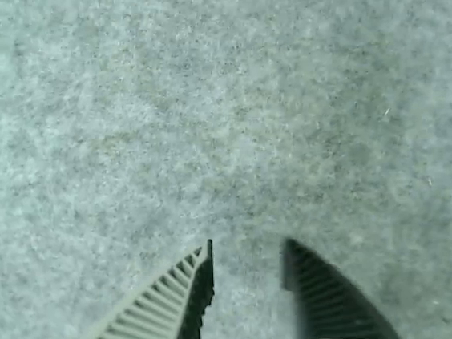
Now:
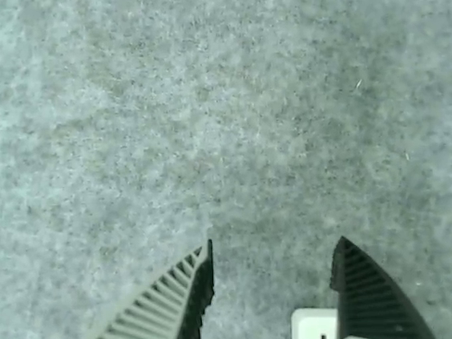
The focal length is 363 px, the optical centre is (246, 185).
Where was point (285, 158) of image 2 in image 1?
[315, 178]
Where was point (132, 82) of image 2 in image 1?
[176, 99]
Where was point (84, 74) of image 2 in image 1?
[133, 90]
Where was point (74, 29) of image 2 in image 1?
[125, 47]
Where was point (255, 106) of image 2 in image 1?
[288, 128]
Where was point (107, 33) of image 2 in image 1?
[156, 53]
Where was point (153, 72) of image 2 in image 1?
[196, 91]
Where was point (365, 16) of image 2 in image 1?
[395, 49]
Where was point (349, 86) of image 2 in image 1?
[377, 114]
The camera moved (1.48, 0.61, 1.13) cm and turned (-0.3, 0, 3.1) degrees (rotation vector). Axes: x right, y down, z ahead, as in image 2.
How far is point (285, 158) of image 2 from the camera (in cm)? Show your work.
Match in image 1: (315, 178)
Lens distortion: small
Corrected for the turn = (315, 178) rotated by (0.3, 0, -3.1) degrees = (314, 172)
Parallax in x = 314 − 285 = 29 px
Pixels from centre = 314 − 246 = 68 px
Depth = (focal length × move right − pixels from centre × move ahead) / parallax = (363 × 1.48 − 68 × 1.13) / 29 = (537.24 − 76.84) / 29 = 460.4 / 29 = 15.9 cm
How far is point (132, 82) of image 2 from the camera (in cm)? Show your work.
Match in image 1: (176, 99)
Lens distortion: small
Corrected for the turn = (176, 99) rotated by (0.3, 0, -3.1) degrees = (171, 101)
Parallax in x = 171 − 132 = 39 px
Pixels from centre = 171 − 246 = -75 px
Depth = (focal length × move right − pixels from centre × move ahead) / parallax = (363 × 1.48 − (-75) × 1.13) / 39 = (537.24 − (-84.75)) / 39 = 621.99 / 39 = 15.9 cm
